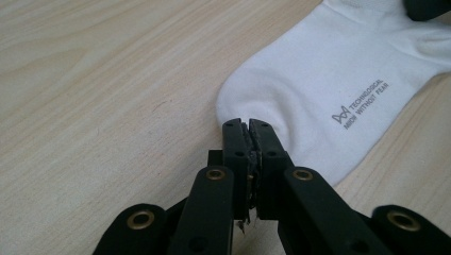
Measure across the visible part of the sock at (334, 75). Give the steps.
Real size ≈ 8.1 cm
Edges: (289, 31), (387, 127)
Size in the image = √((387 - 289)² + (127 - 31)²) = 137 px
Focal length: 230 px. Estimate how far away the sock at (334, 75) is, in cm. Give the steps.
Depth = focal length · real size / size in the image = 230 · 8.1 / 137 = 13.6 cm
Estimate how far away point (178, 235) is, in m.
0.05
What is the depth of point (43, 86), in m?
0.12
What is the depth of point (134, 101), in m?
0.12
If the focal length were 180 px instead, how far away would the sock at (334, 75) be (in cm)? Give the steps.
Depth = focal length · real size / size in the image = 180 · 8.1 / 137 = 10.6 cm
